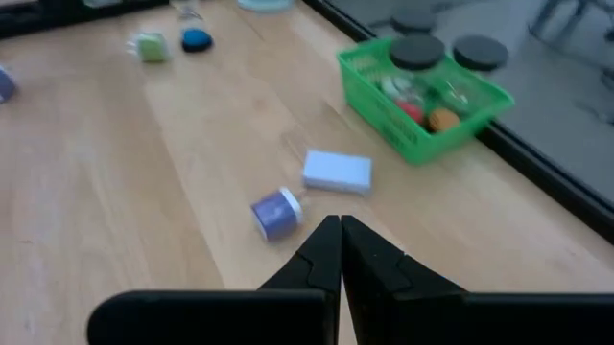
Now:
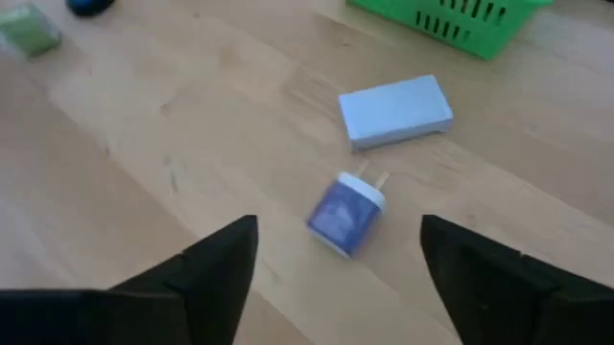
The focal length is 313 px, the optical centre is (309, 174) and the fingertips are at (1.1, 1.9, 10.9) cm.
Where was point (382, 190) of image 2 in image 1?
[303, 207]
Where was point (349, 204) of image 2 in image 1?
[280, 205]
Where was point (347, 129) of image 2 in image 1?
[304, 170]
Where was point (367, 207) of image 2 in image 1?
[289, 212]
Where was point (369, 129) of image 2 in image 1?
[316, 174]
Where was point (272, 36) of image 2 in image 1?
[291, 104]
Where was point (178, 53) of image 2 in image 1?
[231, 93]
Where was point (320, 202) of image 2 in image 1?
[265, 199]
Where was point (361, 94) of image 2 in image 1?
[323, 154]
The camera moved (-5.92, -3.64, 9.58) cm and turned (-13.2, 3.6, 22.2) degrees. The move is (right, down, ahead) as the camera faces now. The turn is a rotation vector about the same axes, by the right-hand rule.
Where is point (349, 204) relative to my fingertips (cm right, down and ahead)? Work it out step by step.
In image 1: (280, 205)
Lens distortion: small
Without the rotation = (280, 205) rotated by (13.2, -3.6, -22.2) degrees = (261, 147)
Parallax in x = 261 − 349 = -88 px
Pixels from centre = 261 − 309 = -48 px
Depth = (focal length × move right − pixels from centre × move ahead) ÷ parallax = (313 × (-5.92) − (-48) × 9.58) ÷ (-88) = (-1852.96 − (-459.84)) ÷ (-88) = -1393.12 ÷ (-88) = 15.8 cm
Right of the camera = (x − centre x) × depth ÷ focal length = (349 − 309) × 15.8 ÷ 313 = 2.0 cm
Down from the camera = (y − centre y) × depth ÷ focal length = (204 − 174) × 15.8 ÷ 313 = 1.5 cm
From the fingertips = (right, down, depth) − fingertips = (2.0, 1.5, 15.8) − (1.1, 1.9, 10.9) = (0.9, -0.4, 4.9) cm
Between the fingers? no
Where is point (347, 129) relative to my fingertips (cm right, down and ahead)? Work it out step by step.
In image 1: (304, 170)
Lens distortion: small
Without the rotation = (304, 170) rotated by (13.2, -3.6, -22.2) degrees = (269, 104)
Parallax in x = 269 − 347 = -78 px
Pixels from centre = 269 − 309 = -40 px
Depth = (focal length × move right − pixels from centre × move ahead) ÷ parallax = (313 × (-5.92) − (-40) × 9.58) ÷ (-78) = (-1852.96 − (-383.2)) ÷ (-78) = -1469.76 ÷ (-78) = 18.8 cm
Right of the camera = (x − centre x) × depth ÷ focal length = (347 − 309) × 18.8 ÷ 313 = 2.3 cm
Down from the camera = (y − centre y) × depth ÷ focal length = (129 − 174) × 18.8 ÷ 313 = -2.7 cm
From the fingertips = (right, down, depth) − fingertips = (2.3, -2.7, 18.8) − (1.1, 1.9, 10.9) = (1.2, -4.6, 7.9) cm
Between the fingers? no
